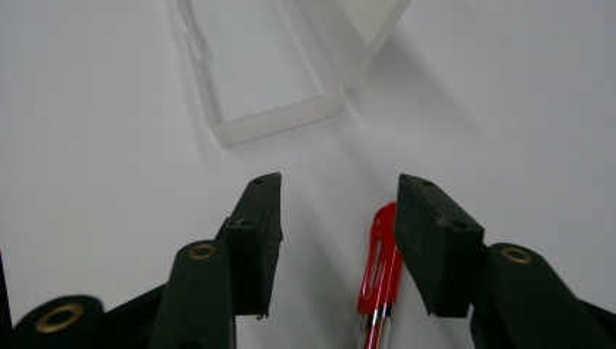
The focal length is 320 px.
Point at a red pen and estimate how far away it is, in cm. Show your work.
Position in the image: (378, 271)
Edges: (365, 273), (399, 279)
Apparent size = sqrt((399 - 365)^2 + (279 - 273)^2) = 35 px
True size ≈ 1.4 cm
Distance from the camera = focal length * true size / apparent size = 320 * 1.4 / 35 = 12.8 cm
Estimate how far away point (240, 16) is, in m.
0.220
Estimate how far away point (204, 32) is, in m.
0.212
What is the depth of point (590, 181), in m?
0.160
